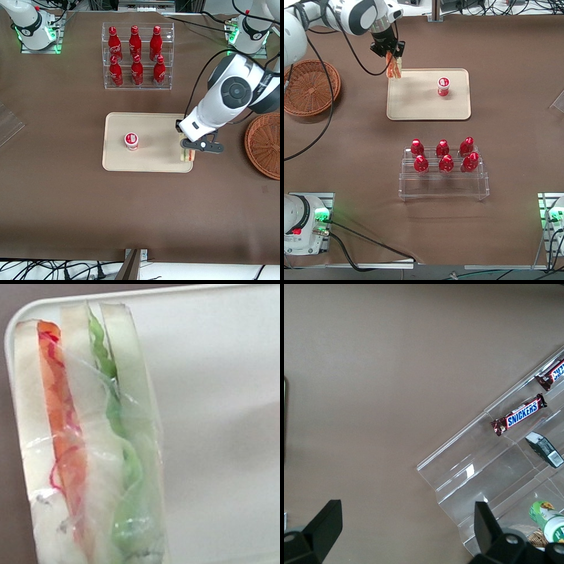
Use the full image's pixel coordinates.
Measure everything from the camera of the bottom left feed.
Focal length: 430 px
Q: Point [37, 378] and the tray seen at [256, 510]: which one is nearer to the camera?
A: Point [37, 378], by the look of it.
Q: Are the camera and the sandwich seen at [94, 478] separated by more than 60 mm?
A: yes
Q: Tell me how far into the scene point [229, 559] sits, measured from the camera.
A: Roughly 40.0 cm.
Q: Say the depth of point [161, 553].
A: Point [161, 553] sits about 13.4 cm away.
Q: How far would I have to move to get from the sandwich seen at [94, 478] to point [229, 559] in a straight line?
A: Around 30.6 cm, point to point.
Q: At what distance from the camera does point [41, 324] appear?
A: Approximately 15.7 cm.
